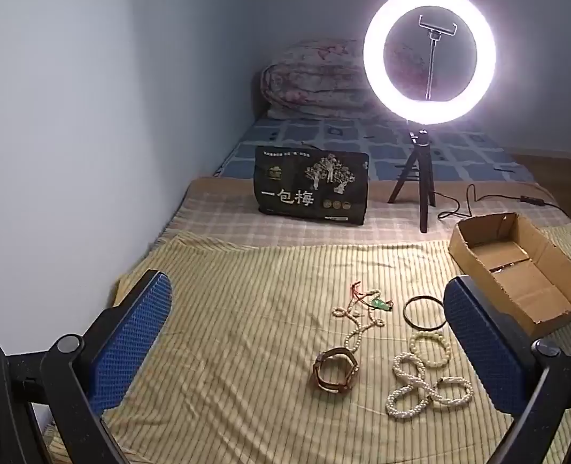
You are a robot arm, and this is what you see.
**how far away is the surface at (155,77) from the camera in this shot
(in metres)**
0.591m

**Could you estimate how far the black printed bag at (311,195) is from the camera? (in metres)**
0.672m

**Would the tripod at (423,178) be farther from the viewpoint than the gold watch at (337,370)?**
yes

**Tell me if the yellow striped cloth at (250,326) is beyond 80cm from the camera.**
no

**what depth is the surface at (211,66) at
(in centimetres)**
85.9cm

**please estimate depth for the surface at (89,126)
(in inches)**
16.9in

